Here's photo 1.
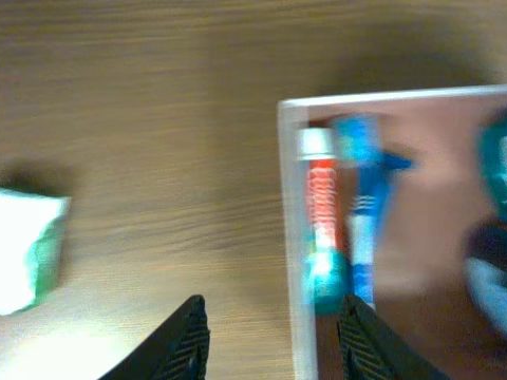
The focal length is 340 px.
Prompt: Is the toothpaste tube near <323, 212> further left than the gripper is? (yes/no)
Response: No

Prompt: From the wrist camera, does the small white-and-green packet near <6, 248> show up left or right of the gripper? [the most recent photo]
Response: left

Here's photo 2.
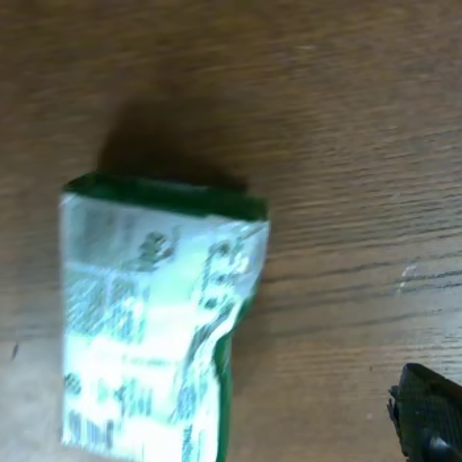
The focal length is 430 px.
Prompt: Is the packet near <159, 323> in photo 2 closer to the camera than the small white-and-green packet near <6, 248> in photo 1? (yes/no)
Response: Yes

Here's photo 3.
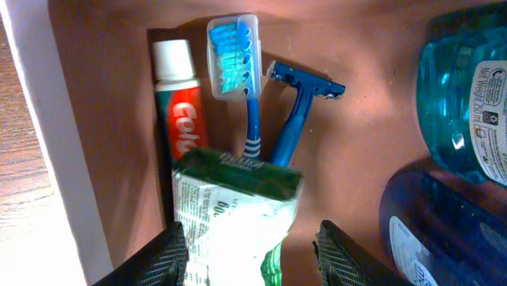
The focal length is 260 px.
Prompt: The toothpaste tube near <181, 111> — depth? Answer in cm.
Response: 13.7

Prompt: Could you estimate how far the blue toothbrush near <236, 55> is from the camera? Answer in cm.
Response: 12.6

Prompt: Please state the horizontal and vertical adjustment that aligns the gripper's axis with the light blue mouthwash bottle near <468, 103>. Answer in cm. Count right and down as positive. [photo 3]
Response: 9.8, -3.8

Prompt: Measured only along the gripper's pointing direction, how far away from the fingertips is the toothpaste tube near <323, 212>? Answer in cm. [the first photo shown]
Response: 16.2

